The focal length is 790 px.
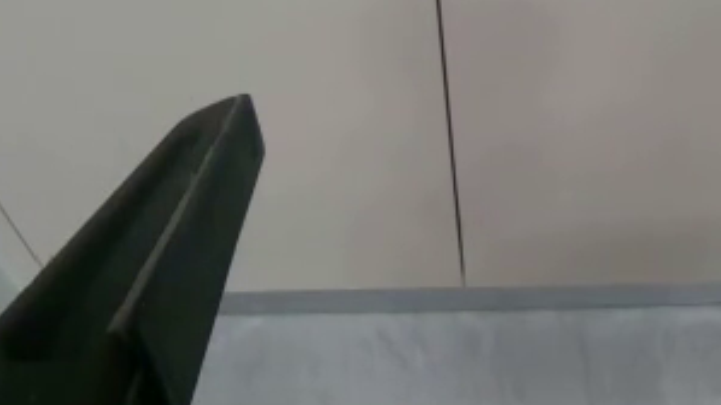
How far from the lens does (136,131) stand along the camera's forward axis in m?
0.660

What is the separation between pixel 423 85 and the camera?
0.591 m

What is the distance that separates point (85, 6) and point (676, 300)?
636 mm

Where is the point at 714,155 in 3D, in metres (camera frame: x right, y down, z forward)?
(0.287, -0.038, 0.607)

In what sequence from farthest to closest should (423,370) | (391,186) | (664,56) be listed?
(423,370) → (391,186) → (664,56)

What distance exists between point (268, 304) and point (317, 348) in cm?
7.6

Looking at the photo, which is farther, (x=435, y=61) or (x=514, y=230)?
(x=514, y=230)

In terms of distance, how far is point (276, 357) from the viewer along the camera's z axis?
87.4 cm

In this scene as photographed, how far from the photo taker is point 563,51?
0.551 meters

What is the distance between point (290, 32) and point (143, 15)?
0.101m

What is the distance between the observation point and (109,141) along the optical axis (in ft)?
2.199

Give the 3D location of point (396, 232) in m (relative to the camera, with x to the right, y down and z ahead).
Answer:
(0.033, 0.026, 0.717)

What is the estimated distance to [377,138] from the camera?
637mm

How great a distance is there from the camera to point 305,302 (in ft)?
2.942

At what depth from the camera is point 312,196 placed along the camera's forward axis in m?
0.693

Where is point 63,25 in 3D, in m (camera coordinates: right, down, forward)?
(-0.207, -0.127, 0.591)

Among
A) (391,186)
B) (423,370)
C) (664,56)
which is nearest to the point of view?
(664,56)

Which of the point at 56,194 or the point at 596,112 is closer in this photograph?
the point at 596,112

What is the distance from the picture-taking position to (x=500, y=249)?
720 mm

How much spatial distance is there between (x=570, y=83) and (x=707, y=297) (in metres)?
0.384

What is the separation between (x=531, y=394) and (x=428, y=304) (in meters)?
0.152

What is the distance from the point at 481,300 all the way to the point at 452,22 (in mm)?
397

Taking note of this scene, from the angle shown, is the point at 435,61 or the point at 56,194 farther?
the point at 56,194
